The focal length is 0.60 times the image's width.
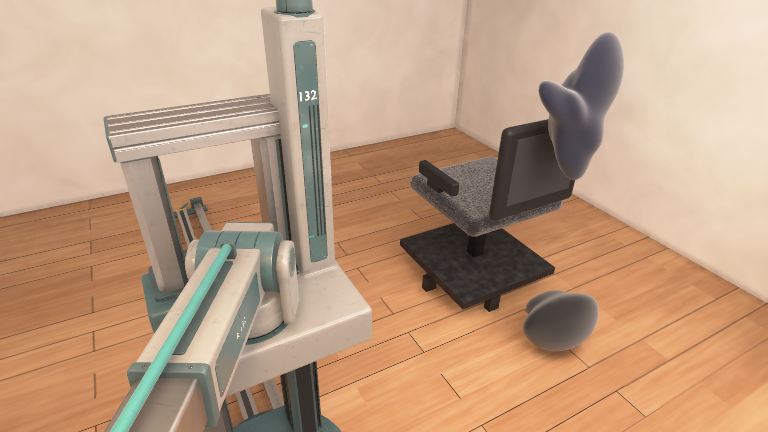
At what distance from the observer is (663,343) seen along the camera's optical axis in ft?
6.811

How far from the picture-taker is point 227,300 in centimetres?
68.5

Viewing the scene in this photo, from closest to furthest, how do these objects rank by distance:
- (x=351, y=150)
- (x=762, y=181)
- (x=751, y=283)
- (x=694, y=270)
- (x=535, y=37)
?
(x=762, y=181) < (x=751, y=283) < (x=694, y=270) < (x=535, y=37) < (x=351, y=150)

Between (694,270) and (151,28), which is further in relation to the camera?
(151,28)

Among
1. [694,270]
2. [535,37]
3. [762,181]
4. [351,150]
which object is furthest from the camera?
[351,150]

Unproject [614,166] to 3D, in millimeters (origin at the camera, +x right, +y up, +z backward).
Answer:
(1414, 304, -2887)

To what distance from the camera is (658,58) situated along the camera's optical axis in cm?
249.4

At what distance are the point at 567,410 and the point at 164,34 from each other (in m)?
2.900

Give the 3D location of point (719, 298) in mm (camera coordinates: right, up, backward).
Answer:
(1666, -410, -2336)

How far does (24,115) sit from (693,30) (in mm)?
3596

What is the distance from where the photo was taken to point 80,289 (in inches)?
90.97

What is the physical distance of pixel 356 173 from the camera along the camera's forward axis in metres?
3.433

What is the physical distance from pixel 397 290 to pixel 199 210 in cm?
138.0

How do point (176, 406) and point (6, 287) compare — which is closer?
point (176, 406)

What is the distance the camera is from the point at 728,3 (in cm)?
215.4

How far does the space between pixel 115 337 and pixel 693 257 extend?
2936 millimetres

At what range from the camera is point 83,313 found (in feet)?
7.123

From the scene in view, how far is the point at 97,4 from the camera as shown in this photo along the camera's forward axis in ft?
8.505

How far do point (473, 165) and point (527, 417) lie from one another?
117.5 centimetres

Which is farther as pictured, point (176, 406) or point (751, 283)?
point (751, 283)

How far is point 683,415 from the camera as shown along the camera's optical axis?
1.770 metres

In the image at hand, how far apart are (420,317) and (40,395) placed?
1.546 meters

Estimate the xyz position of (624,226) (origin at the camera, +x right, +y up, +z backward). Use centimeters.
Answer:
(147.5, -6.4, -288.5)
